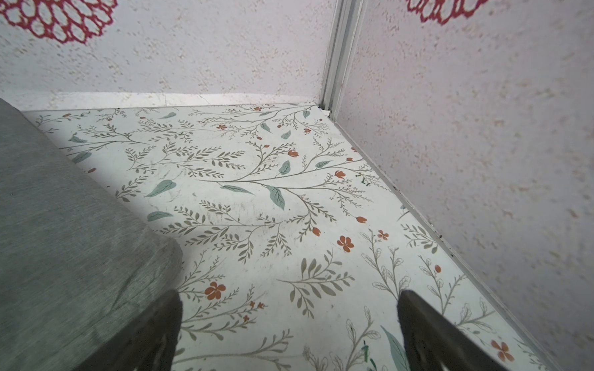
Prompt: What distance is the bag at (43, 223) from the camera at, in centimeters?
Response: 16.0

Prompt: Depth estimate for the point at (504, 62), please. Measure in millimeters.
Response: 231

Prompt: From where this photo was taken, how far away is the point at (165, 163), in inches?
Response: 11.1

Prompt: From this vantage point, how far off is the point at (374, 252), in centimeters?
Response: 23.0

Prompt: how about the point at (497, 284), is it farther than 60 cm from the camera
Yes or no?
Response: No

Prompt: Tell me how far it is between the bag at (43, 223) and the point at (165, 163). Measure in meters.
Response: 0.134

